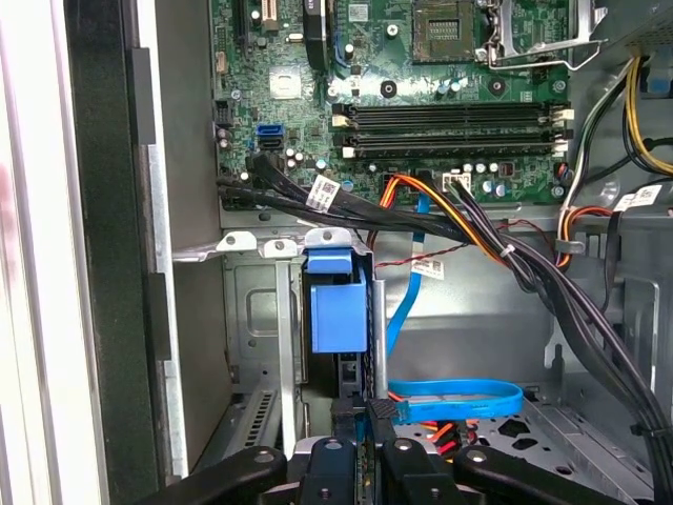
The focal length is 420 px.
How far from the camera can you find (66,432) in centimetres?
14.7

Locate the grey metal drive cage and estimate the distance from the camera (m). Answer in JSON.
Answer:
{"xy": [251, 315], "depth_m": 0.315}

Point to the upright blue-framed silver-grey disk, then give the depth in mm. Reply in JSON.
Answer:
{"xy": [339, 306], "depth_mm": 159}

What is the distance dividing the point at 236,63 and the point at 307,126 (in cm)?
6.5

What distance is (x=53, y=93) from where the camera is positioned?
134 mm

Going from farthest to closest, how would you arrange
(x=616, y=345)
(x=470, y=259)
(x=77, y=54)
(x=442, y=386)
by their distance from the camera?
(x=470, y=259) > (x=616, y=345) > (x=442, y=386) > (x=77, y=54)

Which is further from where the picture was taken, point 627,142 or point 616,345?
point 627,142

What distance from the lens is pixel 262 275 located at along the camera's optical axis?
31.2 centimetres

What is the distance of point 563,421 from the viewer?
11.27 inches

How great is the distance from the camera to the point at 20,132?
13.4cm

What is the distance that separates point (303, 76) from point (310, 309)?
194mm

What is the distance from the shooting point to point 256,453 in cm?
10.7

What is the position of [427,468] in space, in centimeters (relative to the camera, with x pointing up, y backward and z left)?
(-5.1, -10.0, -2.3)

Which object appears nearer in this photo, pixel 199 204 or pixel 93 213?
pixel 93 213

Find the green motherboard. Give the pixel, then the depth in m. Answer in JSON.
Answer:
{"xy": [421, 94], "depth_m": 0.288}

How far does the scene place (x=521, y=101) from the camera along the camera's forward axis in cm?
28.9

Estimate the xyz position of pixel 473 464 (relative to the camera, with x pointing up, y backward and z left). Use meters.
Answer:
(-0.052, -0.103, -0.035)

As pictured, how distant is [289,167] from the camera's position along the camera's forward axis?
287 millimetres

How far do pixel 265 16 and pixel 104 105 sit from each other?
174 millimetres

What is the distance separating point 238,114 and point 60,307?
0.189 metres
